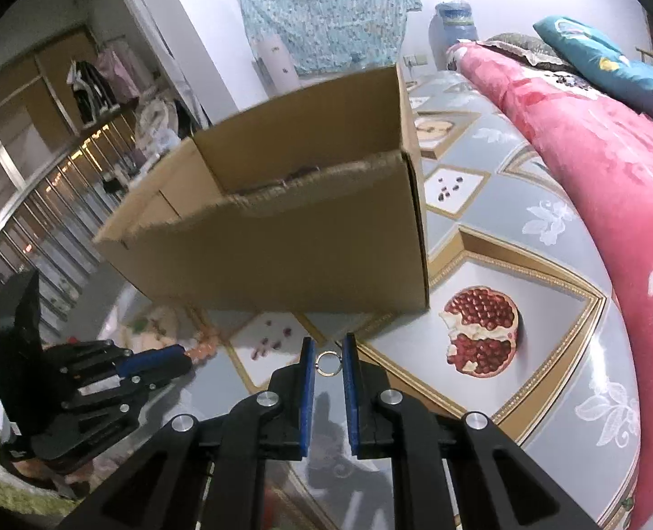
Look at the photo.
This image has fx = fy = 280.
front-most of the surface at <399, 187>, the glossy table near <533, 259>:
The surface at <399, 187>.
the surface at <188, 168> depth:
34.3 centimetres.
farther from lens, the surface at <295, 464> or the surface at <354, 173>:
The surface at <295, 464>.
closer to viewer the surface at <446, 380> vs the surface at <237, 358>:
The surface at <446, 380>.
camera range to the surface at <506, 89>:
33.0 centimetres.
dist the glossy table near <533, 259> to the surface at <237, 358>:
23.2 centimetres.
